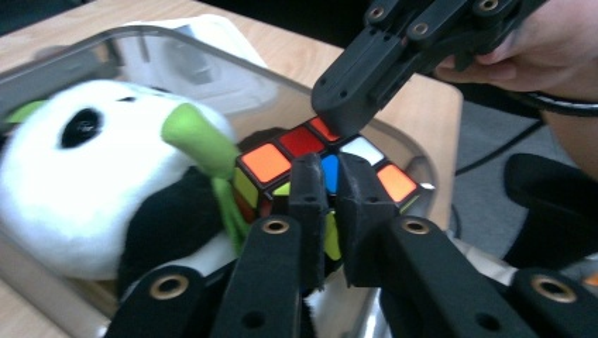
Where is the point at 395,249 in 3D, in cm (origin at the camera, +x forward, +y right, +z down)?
(6.5, 2.0, 1.7)

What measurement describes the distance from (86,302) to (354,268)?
0.092m

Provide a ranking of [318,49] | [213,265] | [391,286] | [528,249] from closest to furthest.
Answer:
1. [391,286]
2. [213,265]
3. [528,249]
4. [318,49]

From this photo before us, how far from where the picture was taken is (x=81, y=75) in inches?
7.91

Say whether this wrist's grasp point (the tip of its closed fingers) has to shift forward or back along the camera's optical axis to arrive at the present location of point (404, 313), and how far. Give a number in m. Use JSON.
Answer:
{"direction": "back", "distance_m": 0.051}

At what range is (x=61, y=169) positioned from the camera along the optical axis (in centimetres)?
14.5

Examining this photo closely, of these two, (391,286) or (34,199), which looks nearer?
(391,286)

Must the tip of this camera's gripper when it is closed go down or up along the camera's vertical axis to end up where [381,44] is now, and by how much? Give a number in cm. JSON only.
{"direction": "up", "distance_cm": 5.5}

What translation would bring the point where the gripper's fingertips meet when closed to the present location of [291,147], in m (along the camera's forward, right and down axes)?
(0.017, -0.013, -0.017)

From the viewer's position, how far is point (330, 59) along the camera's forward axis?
47.3 cm

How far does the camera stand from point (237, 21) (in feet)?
1.692

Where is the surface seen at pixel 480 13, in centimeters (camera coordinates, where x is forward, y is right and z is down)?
(10.5, 6.2, -5.4)

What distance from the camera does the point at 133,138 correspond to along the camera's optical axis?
0.156 m

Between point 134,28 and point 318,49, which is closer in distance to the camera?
point 134,28

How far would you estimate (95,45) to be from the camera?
204 mm

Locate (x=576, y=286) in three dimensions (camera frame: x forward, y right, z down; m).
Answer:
(0.054, 0.049, 0.021)

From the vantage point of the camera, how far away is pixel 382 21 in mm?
129

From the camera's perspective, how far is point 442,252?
2.37 inches

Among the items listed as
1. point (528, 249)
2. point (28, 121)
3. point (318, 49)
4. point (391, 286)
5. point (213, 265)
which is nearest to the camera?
point (391, 286)

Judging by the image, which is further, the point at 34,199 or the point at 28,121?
the point at 28,121

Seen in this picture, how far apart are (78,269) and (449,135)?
396 millimetres

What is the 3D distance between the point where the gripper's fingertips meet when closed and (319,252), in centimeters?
4.1

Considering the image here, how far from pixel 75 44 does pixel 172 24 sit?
324mm

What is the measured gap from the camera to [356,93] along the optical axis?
0.380ft

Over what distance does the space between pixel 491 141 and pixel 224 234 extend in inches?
61.78

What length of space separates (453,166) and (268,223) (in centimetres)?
34.4
